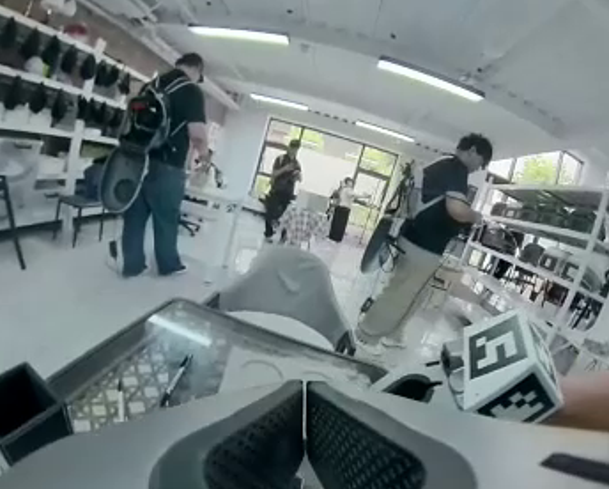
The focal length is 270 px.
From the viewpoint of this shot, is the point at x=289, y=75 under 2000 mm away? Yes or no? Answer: No
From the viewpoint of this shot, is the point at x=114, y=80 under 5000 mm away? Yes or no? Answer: Yes
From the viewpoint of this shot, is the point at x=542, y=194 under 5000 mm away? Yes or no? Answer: Yes
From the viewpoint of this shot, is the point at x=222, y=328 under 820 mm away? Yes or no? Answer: Yes
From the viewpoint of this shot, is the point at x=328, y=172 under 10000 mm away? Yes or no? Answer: Yes
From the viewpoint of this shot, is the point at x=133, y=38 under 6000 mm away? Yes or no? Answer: Yes
